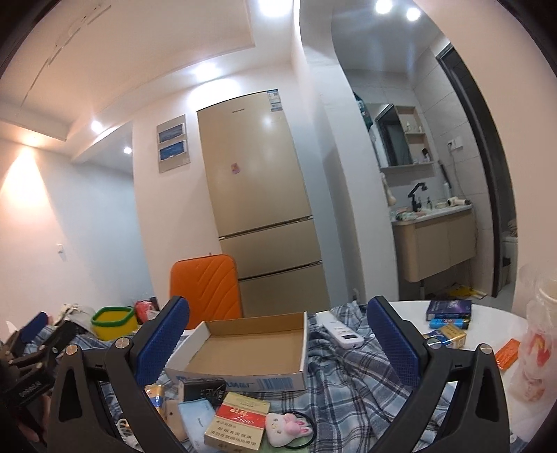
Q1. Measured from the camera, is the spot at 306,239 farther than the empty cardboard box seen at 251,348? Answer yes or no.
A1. Yes.

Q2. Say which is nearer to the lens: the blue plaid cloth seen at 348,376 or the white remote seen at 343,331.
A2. The blue plaid cloth.

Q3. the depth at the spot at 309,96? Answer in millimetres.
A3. ~1387 millimetres.

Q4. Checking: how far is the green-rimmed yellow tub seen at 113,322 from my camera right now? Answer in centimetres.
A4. ~39.1 centimetres.

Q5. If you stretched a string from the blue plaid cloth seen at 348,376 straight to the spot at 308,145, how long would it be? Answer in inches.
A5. ~65.5 inches.

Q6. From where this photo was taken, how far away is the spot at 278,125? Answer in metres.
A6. ~1.103 metres.

